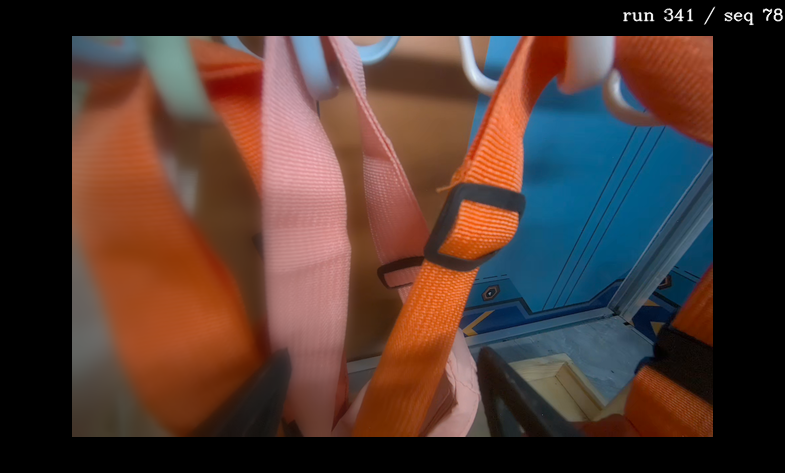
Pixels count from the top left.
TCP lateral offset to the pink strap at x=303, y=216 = left: 3 cm
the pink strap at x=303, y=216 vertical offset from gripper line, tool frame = up: 5 cm
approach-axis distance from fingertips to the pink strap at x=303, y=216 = 2 cm
